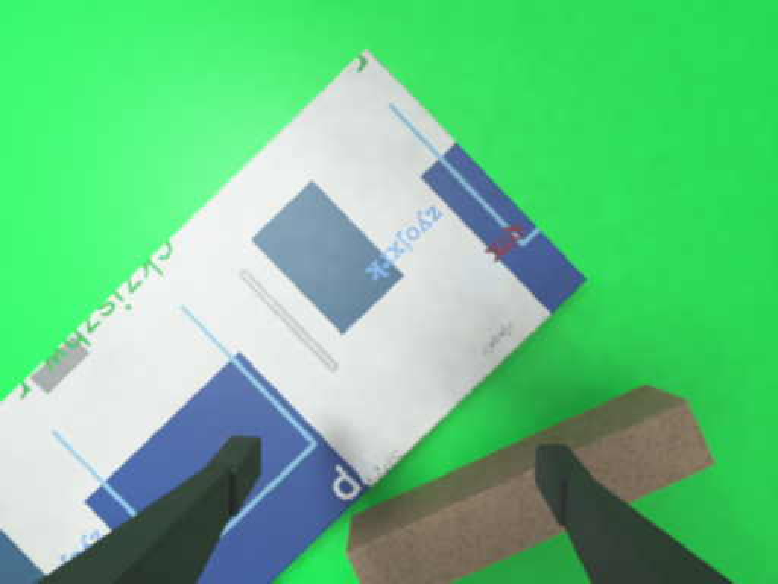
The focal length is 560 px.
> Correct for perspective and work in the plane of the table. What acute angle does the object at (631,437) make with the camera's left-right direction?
24 degrees
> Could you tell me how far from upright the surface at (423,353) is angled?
90 degrees
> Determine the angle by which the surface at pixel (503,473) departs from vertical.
1 degree
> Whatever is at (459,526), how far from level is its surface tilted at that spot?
0 degrees
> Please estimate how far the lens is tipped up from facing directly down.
1 degree
